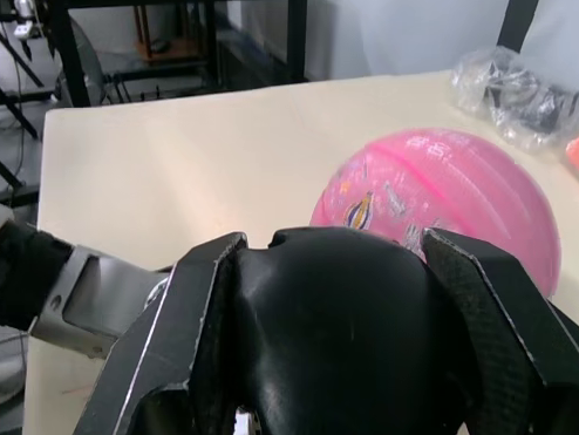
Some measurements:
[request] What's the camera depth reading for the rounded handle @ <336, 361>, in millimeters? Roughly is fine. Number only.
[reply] 68
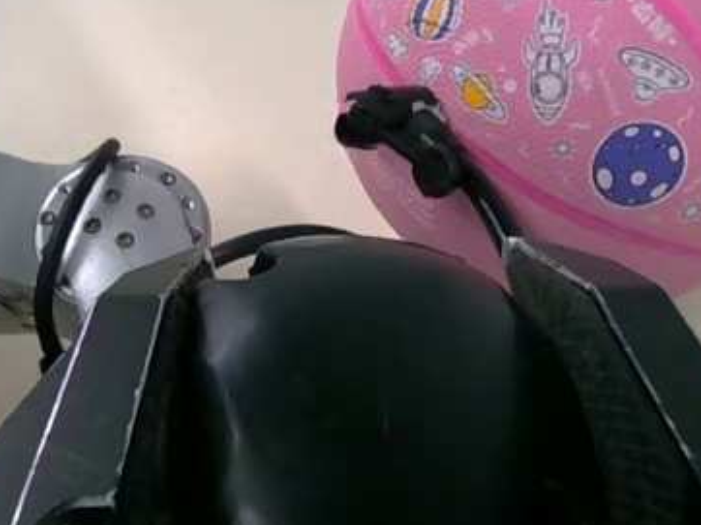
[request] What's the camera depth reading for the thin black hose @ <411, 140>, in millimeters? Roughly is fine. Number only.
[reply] 213
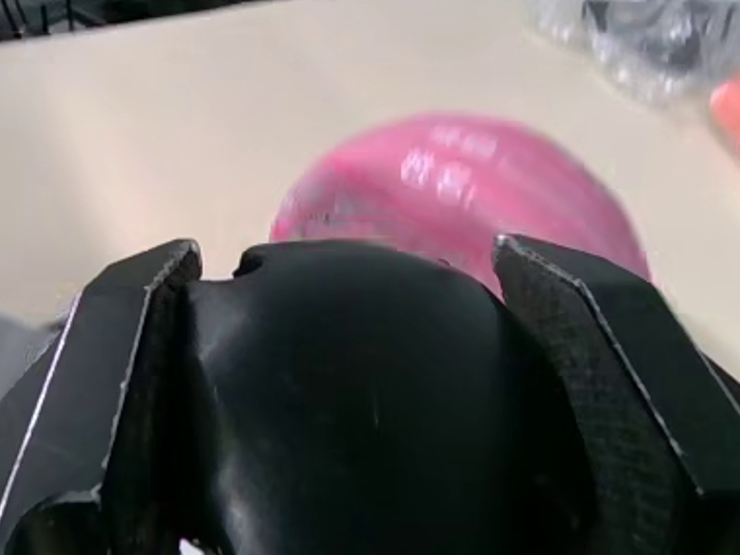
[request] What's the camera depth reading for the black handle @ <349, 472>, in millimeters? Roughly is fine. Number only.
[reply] 67
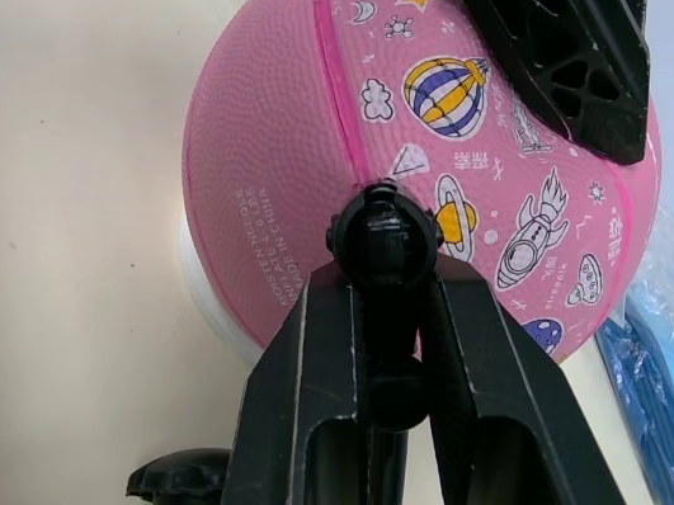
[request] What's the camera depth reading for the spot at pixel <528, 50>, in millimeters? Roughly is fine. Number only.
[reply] 109
